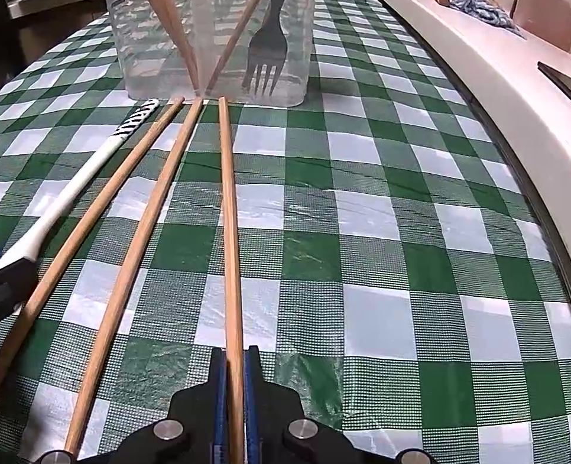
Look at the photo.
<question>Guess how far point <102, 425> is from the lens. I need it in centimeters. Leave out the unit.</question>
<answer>10.2</answer>
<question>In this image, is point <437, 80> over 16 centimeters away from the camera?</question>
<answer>yes</answer>
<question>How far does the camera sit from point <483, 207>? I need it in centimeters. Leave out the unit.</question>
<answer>19.5</answer>
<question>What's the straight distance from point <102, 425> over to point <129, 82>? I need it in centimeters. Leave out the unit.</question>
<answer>24.1</answer>
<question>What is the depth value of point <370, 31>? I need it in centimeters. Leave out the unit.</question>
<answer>41.9</answer>
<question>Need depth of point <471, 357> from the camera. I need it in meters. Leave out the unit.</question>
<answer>0.132</answer>
